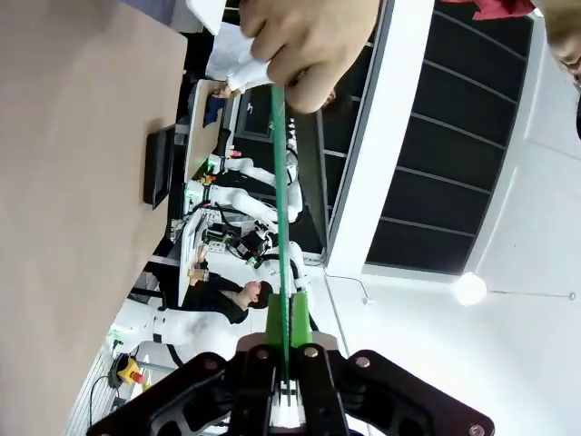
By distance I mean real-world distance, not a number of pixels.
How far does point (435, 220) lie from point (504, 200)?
135.7 cm

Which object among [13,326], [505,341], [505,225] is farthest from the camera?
[505,225]

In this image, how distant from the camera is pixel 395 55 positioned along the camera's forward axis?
4123mm

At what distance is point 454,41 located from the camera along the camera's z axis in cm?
409.9

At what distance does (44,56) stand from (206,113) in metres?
1.807

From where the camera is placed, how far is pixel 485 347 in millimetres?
4240

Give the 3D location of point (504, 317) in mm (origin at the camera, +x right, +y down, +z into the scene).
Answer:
(3614, 1595, 4587)

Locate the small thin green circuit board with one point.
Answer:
(279, 182)

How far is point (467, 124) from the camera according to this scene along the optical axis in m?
4.722

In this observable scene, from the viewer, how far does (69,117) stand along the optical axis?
1.085 feet

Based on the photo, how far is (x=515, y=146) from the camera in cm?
471.1

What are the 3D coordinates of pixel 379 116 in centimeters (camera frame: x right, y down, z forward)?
(129.3, -154.7, 451.8)

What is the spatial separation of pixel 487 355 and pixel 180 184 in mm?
4831

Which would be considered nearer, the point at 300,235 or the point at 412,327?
the point at 412,327

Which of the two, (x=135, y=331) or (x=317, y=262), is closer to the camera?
(x=135, y=331)

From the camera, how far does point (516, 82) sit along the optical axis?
4364 millimetres

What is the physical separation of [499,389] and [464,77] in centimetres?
467.0

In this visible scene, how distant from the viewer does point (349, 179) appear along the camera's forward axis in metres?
4.944
